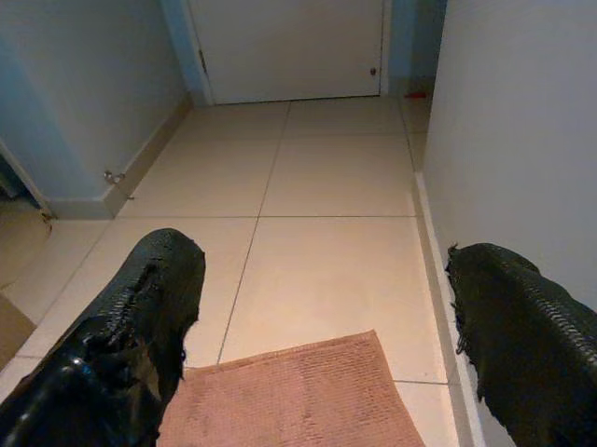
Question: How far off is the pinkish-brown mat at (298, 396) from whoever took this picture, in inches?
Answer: 31.2 inches

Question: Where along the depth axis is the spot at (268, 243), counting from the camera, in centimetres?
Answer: 111.9 centimetres

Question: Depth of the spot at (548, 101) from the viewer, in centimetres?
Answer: 44.0 centimetres

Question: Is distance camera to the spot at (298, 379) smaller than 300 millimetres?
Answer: no

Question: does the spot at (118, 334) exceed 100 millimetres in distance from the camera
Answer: no

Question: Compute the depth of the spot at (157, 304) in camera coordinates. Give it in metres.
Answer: 0.069 metres

